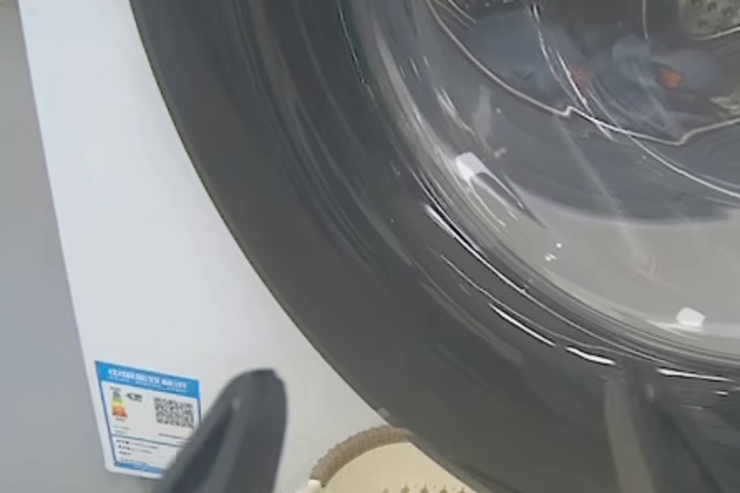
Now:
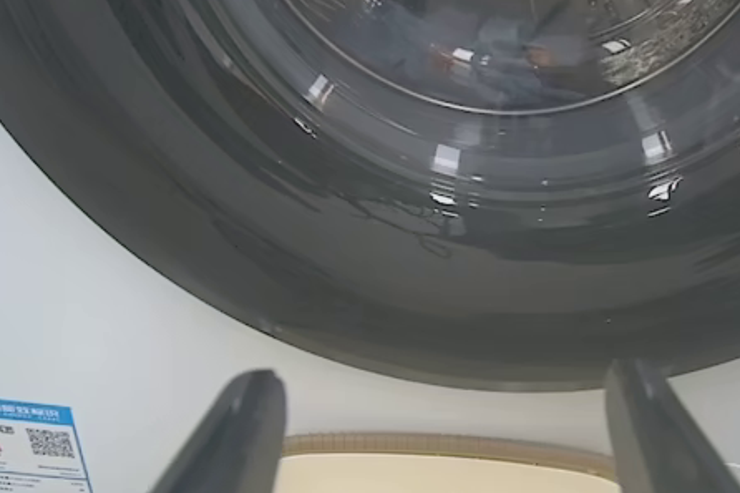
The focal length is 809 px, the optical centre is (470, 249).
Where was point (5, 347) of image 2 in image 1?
[147, 321]
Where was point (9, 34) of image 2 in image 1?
[209, 39]
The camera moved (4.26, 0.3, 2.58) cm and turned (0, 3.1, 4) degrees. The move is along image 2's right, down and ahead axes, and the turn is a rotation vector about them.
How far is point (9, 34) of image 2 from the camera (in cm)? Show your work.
Same point in image 1: (209, 39)
Lens distortion: too large to triangulate
Estimated depth ~ 30.3 cm
